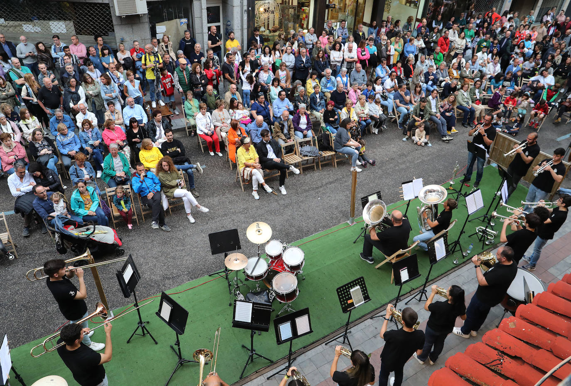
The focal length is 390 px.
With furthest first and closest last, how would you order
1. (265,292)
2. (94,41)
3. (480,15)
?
(480,15) > (94,41) > (265,292)

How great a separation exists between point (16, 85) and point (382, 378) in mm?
10889

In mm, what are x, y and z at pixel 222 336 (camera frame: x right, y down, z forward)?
(-956, 2189, 5945)

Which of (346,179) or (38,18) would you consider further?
(38,18)

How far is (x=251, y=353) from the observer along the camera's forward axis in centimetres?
550

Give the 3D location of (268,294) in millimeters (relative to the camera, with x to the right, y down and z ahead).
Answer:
(-277, 1675, 6410)

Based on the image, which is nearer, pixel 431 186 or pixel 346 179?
pixel 431 186

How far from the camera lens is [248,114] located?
1099 centimetres

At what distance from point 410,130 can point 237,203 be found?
20.3ft

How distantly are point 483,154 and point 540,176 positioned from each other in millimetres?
1410

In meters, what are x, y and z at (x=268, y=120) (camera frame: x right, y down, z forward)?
(-0.48, -2.06, 10.98)

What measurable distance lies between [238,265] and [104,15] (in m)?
10.7

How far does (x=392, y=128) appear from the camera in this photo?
12625 millimetres

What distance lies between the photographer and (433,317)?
502cm

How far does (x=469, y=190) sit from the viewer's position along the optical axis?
9656 millimetres

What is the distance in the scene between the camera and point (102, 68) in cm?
1144

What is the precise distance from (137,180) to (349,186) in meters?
4.91

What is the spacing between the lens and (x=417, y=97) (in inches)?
501

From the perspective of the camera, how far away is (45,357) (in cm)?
550

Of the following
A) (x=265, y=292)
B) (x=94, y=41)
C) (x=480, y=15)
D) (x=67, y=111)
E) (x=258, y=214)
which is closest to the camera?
(x=265, y=292)

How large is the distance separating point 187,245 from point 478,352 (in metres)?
5.26

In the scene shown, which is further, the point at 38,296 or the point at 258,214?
the point at 258,214

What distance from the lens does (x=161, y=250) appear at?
7.50 meters
